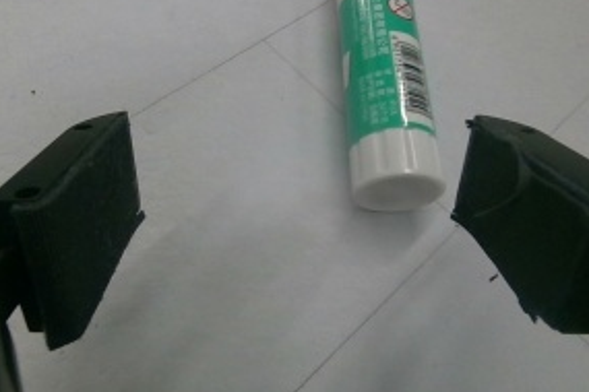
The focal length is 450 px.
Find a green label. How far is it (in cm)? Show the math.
Pixel: (387, 71)
Edges: (344, 65), (420, 56)
Span in the image = √((420 - 344)² + (65 - 56)²) = 77 px
Actual span ≈ 2.2 cm
Depth = focal length × actual span / span in the image = 450 × 2.2 / 77 = 12.9 cm
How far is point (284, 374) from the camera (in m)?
0.114
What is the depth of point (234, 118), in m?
0.146
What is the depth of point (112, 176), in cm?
9.3
